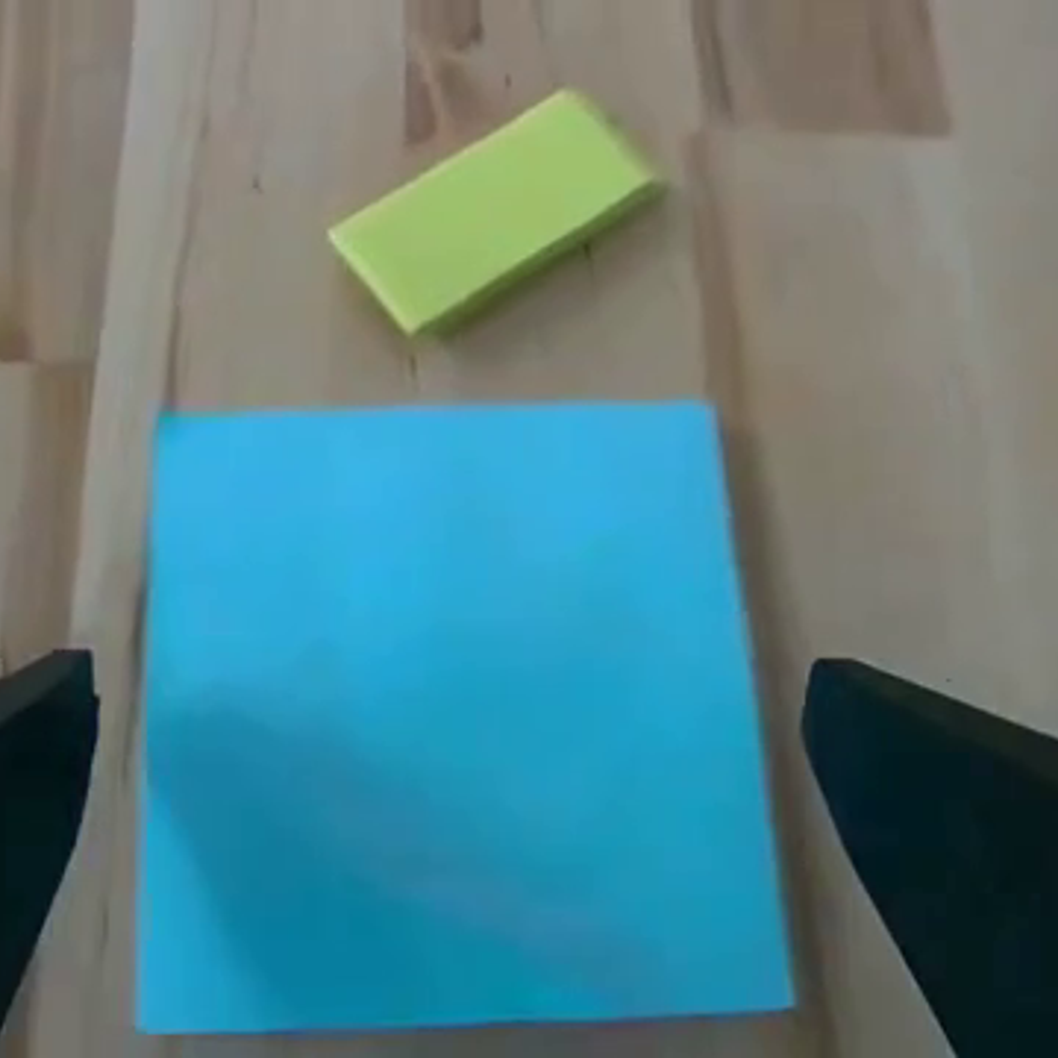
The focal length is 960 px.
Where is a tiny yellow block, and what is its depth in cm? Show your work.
Location: (492, 204)
Endpoints: (461, 151), (534, 272)
Apparent size = √((534 - 461)² + (272 - 151)²) = 141 px
Real size ≈ 2.2 cm
Distance = focal length × real size / apparent size = 960 × 2.2 / 141 = 15.0 cm
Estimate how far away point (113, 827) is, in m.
0.122
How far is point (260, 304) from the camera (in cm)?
14.3
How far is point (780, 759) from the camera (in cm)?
12.4
